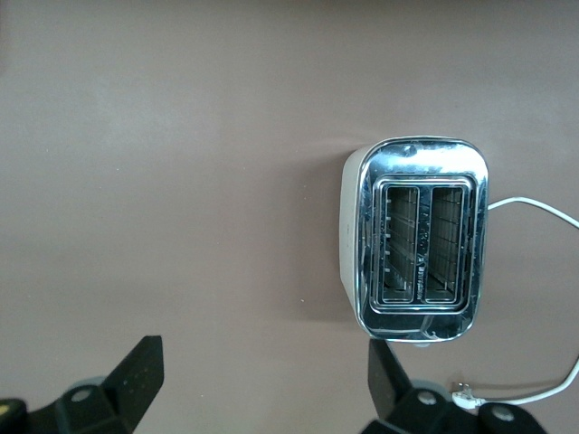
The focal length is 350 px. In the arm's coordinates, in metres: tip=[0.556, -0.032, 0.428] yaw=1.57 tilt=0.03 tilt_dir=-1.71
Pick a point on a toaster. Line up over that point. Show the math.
Toaster: pixel (421, 239)
Going straight down, the gripper lands at: (289, 225)
Gap right in the image: about 0.159 m
Gap up in the image: about 0.005 m, after correcting for the viewing angle (in raw pixels, the point is below the landing spot)
Image right, in the arm's axes = (cos(yaw), sin(yaw)) = (cos(1.57), sin(1.57)) = (0.001, 1.000)
Image up, in the arm's axes = (-sin(yaw), cos(yaw)) = (-1.000, 0.001)
Move = gap right * image right + gap up * image up = 0.159 * (0.001, 1.000) + 0.005 * (-1.000, 0.001) = (-0.005, 0.159) m
New position = tip + move = (0.556, -0.032) + (-0.005, 0.159) = (0.551, 0.127) m
Distance to move = sqrt((-0.005)^2 + 0.159^2) = 0.159 m
Lined up before the move (within 0.02 m)? 0.159 >= 0.02, so no
